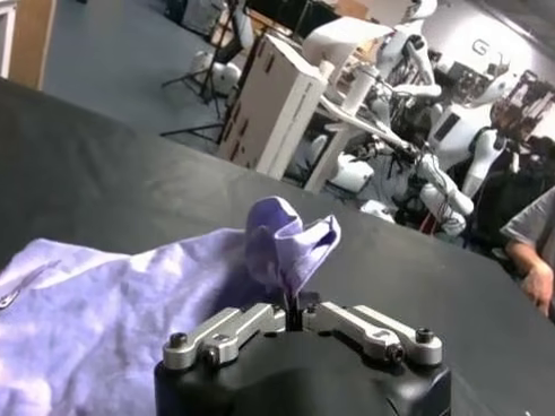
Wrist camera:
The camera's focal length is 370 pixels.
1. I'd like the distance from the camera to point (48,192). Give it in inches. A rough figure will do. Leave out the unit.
15
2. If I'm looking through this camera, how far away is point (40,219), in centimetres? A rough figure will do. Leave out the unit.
34
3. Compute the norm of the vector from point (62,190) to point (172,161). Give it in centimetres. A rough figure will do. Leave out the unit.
17
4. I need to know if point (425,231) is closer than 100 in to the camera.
Yes.
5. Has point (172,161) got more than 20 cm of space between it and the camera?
Yes.
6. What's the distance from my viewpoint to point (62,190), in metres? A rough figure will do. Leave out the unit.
0.38
